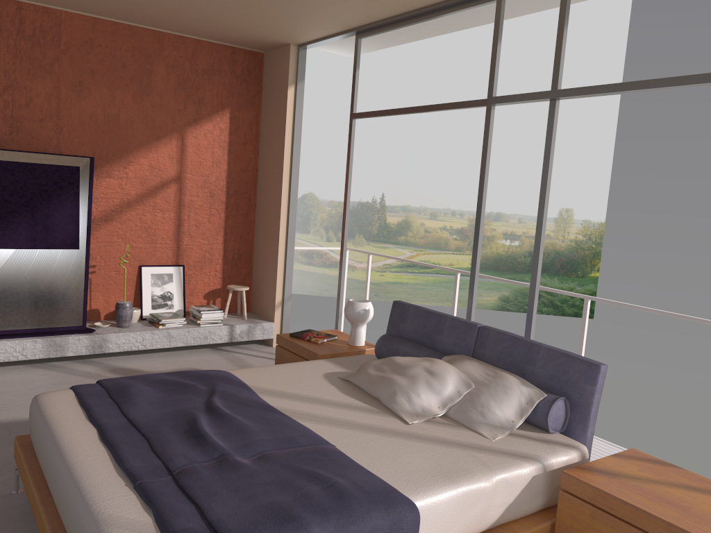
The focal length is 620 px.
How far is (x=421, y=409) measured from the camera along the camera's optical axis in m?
3.22

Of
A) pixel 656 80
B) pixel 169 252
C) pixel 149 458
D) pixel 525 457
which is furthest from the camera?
pixel 169 252

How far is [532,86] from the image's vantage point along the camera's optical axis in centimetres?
2232

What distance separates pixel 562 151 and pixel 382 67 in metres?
7.27

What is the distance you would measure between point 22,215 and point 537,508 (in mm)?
4621

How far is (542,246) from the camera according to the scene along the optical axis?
3.94 metres

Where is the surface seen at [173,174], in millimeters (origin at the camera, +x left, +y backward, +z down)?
(1862, -6316, -944)

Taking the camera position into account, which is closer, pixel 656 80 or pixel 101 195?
pixel 656 80

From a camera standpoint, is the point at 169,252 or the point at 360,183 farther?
the point at 360,183

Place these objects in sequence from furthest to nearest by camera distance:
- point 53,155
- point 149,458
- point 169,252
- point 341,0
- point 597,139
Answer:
point 597,139, point 169,252, point 53,155, point 341,0, point 149,458

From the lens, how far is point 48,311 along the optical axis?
5.37 metres

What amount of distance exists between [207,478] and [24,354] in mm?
3670

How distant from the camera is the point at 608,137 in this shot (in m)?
22.3

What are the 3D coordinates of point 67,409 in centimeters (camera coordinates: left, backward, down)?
(139, -297, 69)

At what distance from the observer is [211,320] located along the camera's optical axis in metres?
6.20

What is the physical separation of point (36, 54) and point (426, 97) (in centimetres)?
1854

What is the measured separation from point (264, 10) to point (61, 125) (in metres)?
2.17

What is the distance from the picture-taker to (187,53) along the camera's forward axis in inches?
245

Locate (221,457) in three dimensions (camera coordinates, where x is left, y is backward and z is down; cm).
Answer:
(53, -246, 77)

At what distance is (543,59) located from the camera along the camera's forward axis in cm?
2218

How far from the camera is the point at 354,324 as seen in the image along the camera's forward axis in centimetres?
459

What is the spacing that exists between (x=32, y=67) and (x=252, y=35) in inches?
78.5
